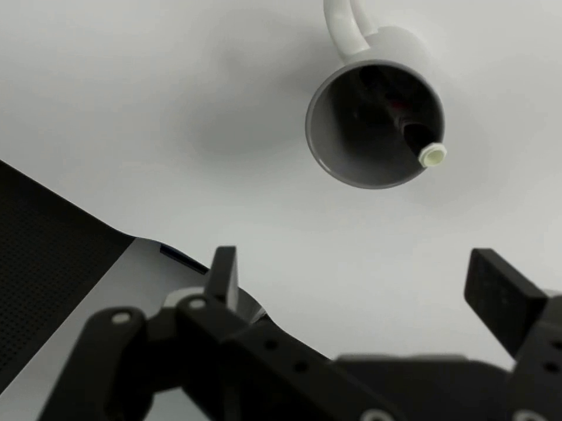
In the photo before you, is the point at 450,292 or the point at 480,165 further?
the point at 450,292

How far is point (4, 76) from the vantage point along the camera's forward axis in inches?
18.87

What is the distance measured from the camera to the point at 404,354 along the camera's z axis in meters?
0.57

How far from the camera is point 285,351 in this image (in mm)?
89

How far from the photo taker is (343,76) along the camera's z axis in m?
0.36

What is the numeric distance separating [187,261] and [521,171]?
723 millimetres

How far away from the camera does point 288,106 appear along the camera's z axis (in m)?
0.41

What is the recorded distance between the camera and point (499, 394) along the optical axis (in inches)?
3.10

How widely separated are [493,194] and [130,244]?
0.74 m

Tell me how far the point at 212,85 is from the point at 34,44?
19.9cm

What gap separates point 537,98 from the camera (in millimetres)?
352

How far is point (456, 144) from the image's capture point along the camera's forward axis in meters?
0.39

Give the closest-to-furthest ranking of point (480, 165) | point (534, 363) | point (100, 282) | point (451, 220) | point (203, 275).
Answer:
1. point (534, 363)
2. point (480, 165)
3. point (451, 220)
4. point (100, 282)
5. point (203, 275)

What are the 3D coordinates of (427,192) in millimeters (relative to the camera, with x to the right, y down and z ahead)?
(145, -18, 427)

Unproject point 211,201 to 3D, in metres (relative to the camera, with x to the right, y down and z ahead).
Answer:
(-0.083, -0.011, 0.504)

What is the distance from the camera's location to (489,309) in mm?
145

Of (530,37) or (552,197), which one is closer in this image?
(530,37)

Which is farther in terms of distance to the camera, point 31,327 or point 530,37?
point 31,327

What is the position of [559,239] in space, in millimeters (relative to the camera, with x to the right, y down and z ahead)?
(269, 28, 419)

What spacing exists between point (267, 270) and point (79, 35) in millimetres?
334

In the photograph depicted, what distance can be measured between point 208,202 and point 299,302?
0.18 m

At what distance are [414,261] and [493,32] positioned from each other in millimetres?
243

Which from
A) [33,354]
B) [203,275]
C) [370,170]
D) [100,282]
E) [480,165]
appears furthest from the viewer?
[203,275]
